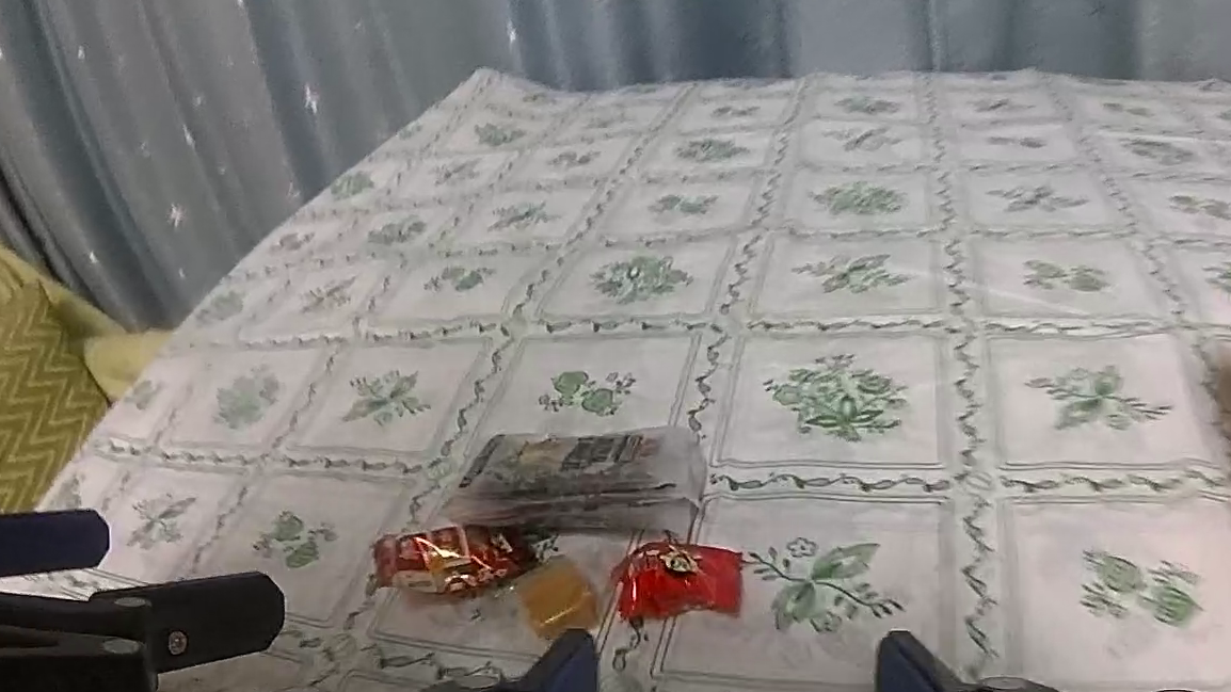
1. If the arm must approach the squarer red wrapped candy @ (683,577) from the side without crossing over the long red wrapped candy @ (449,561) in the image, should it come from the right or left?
right
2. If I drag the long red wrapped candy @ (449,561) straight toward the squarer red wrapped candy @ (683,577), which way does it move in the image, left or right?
right
